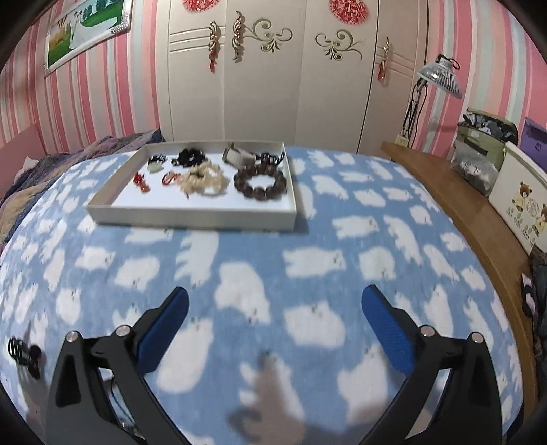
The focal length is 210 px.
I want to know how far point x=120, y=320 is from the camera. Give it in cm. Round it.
16
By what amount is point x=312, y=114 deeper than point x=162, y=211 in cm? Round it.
80
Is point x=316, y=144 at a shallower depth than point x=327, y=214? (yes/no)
No.
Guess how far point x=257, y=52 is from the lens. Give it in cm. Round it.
79
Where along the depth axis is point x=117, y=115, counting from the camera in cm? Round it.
134
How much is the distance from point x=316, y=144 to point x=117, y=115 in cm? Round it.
180
